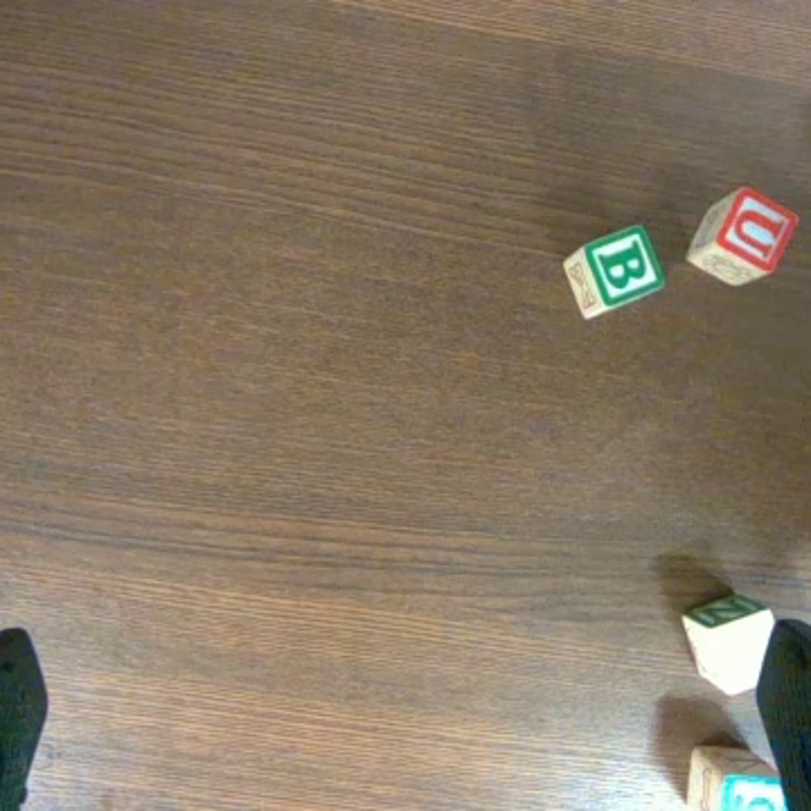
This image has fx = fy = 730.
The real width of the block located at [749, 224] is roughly 3.8 cm.
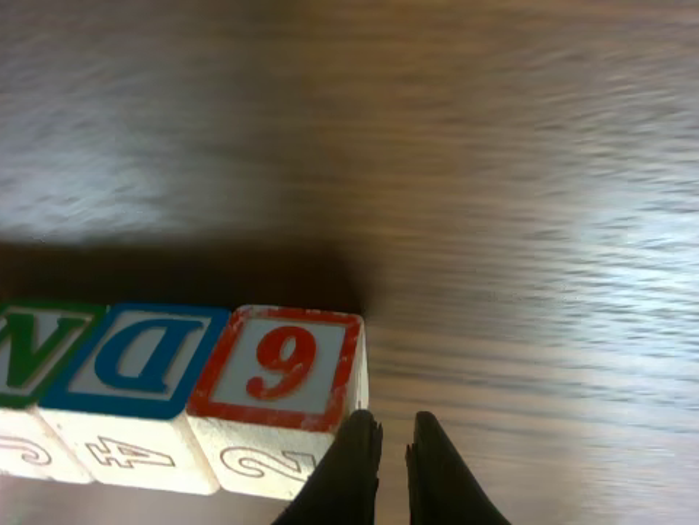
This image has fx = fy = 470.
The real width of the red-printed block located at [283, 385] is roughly 3.1 cm.
